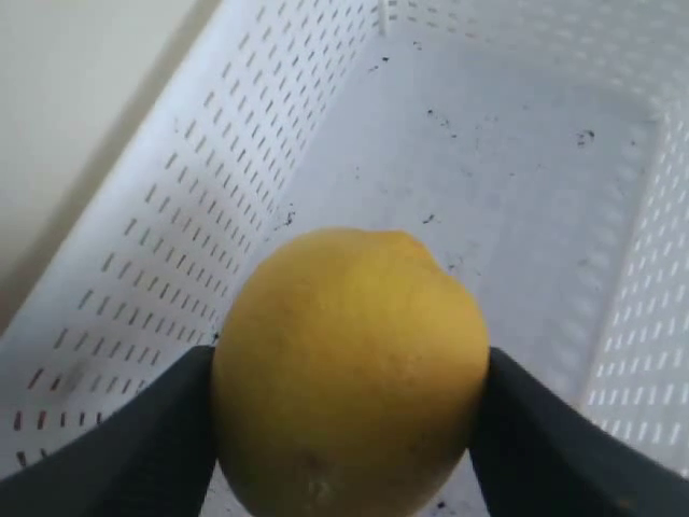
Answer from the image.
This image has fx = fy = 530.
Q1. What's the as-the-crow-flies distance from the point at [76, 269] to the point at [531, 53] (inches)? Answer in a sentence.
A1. The straight-line distance between the point at [76, 269] and the point at [531, 53] is 7.4 inches.

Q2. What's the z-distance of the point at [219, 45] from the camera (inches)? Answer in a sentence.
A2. The camera sees the point at [219, 45] at a depth of 5.5 inches.

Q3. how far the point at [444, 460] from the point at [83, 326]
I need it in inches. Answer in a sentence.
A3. The vector from the point at [444, 460] to the point at [83, 326] has a length of 3.6 inches.

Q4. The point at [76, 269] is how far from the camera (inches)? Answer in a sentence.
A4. The distance from the camera to the point at [76, 269] is 4.8 inches.

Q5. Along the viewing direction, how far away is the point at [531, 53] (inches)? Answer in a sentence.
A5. Along the camera's viewing axis, the point at [531, 53] is 8.6 inches out.

